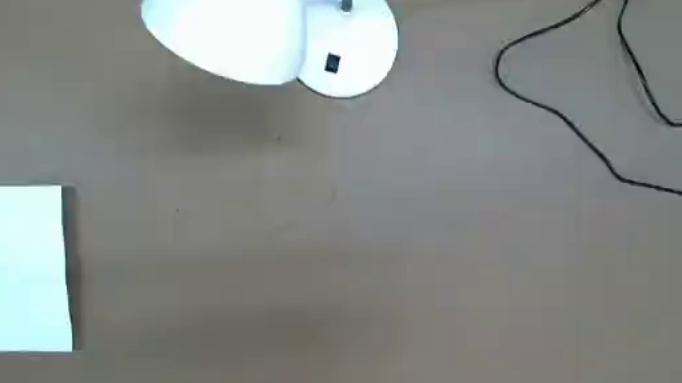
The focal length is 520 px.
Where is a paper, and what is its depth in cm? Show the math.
Pixel: (4, 243)
Opposite edges: (8, 187), (8, 350)
Size in the image = 350 − 187 = 163 px
Actual size ≈ 20.8 cm
Depth = focal length × actual size / size in the image = 520 × 20.8 / 163 = 66.4 cm
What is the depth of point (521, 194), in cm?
65.8
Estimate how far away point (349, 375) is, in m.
0.671
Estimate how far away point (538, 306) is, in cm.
66.8
